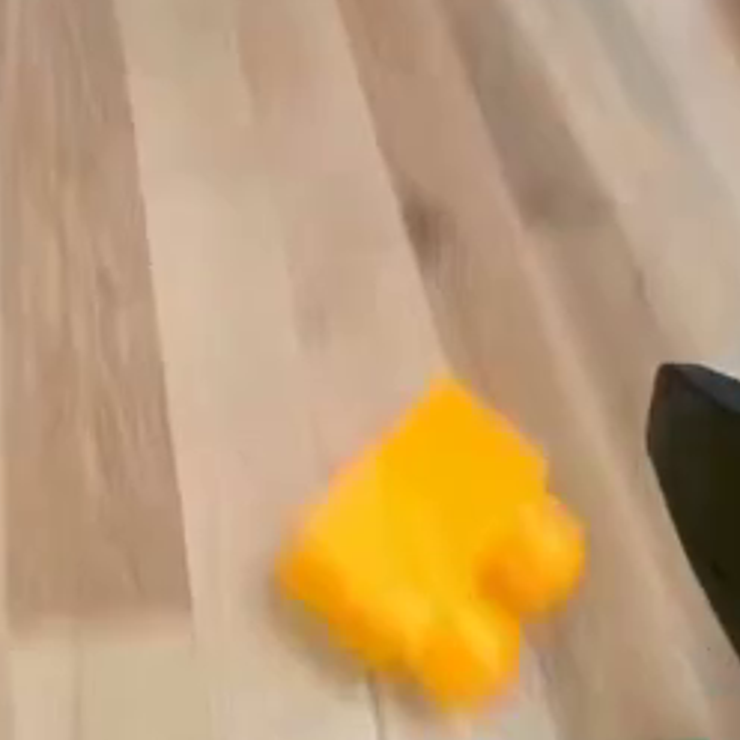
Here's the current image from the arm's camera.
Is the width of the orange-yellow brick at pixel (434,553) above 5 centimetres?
yes
